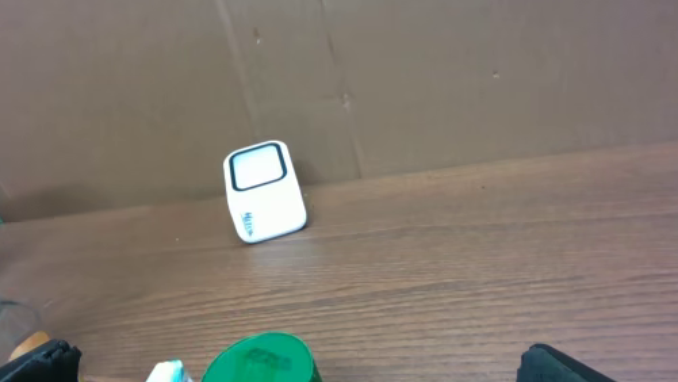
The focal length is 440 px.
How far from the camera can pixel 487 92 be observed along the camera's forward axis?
57.1 cm

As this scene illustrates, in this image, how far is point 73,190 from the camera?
83.7 cm

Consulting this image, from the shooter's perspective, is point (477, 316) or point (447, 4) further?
point (447, 4)

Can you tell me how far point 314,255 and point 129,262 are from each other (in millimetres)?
272

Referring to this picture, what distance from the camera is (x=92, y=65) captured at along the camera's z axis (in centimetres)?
68.3

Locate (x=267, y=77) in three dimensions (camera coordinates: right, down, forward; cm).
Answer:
(-10.3, -16.0, 62.0)

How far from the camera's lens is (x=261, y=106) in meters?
0.64

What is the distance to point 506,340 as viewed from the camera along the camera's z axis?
32.6 centimetres

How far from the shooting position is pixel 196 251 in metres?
0.56

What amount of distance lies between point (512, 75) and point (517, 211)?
0.18m

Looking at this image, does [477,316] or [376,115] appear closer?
[477,316]

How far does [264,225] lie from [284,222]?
0.03 metres

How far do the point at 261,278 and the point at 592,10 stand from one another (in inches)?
18.50

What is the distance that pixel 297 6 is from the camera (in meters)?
0.57

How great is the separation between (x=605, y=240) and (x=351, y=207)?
0.28 m

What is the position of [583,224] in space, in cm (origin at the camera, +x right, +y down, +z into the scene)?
(23.7, 3.3, 43.9)

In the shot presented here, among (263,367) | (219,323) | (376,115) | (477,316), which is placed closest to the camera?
(263,367)

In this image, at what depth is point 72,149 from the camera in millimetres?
786

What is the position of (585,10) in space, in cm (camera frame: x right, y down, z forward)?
(27.2, -20.0, 50.9)

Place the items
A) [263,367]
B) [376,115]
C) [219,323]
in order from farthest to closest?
1. [376,115]
2. [219,323]
3. [263,367]

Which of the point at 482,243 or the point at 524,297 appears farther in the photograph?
the point at 482,243

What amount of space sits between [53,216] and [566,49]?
3.183 ft

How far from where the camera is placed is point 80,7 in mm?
636
